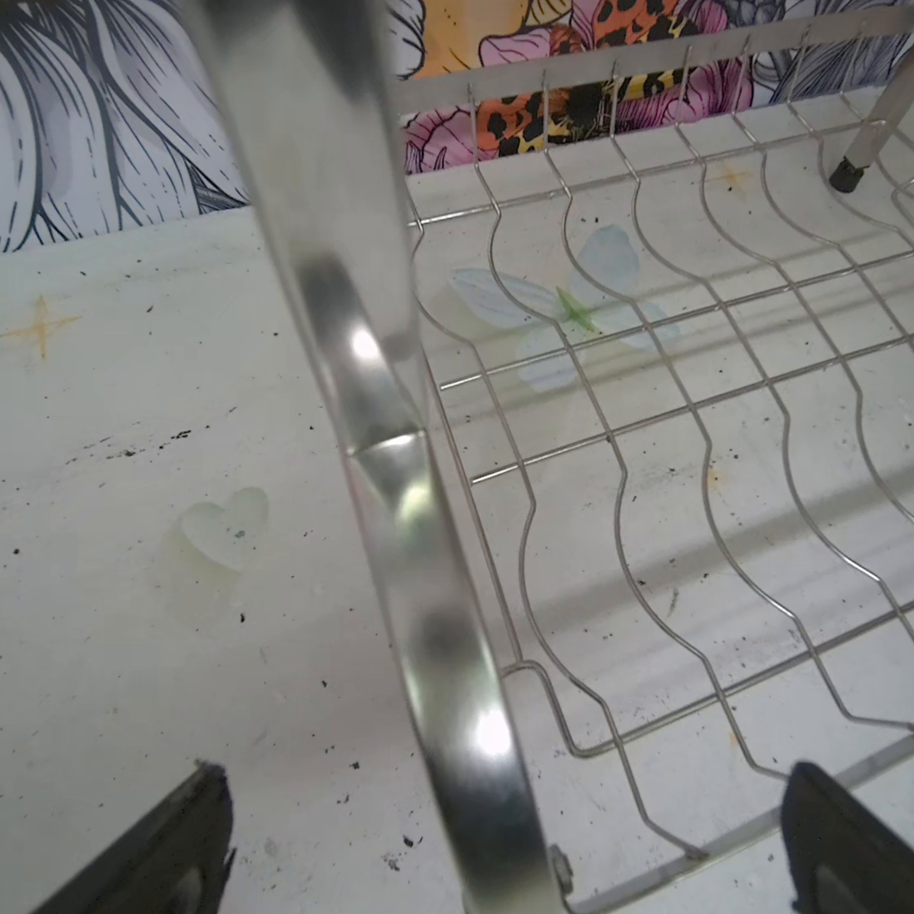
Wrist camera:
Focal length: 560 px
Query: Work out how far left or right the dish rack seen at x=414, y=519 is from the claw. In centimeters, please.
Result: 1.3 centimeters left
